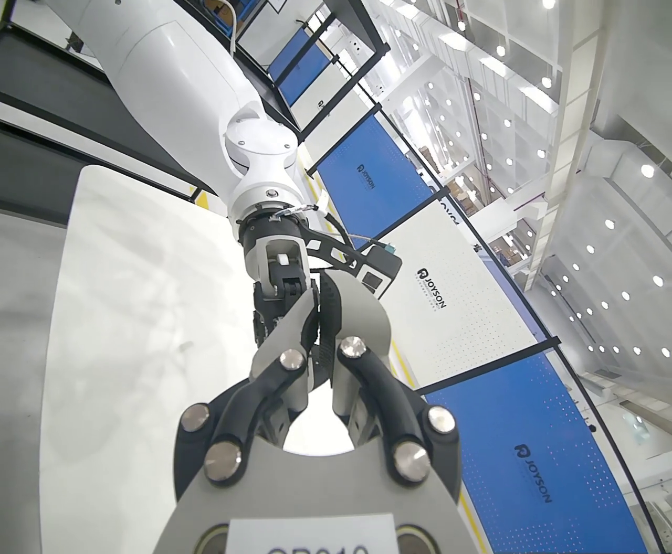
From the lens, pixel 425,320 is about 143.5 centimeters away.
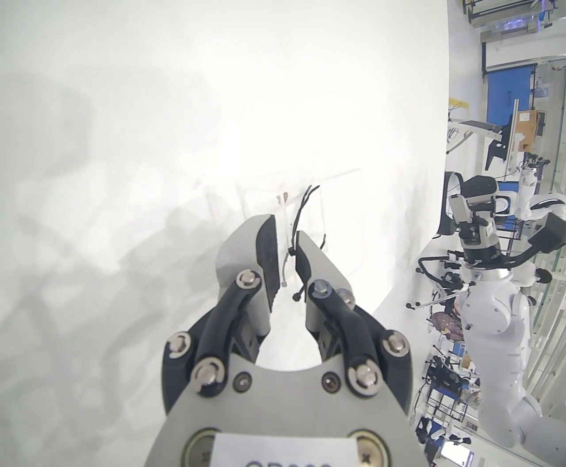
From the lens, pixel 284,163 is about 17.5 centimeters away.
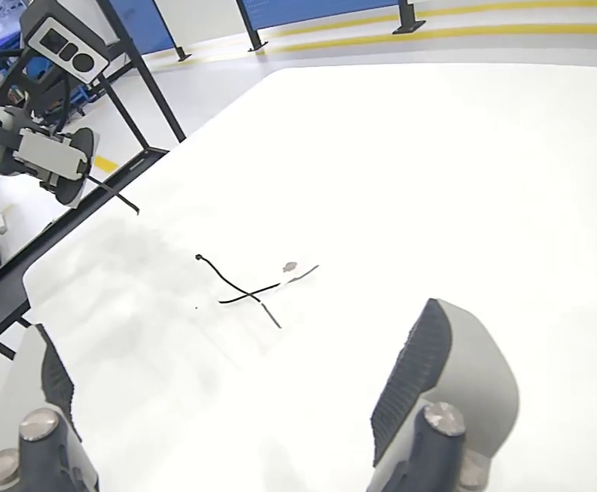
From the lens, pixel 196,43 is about 226.1 centimeters away.
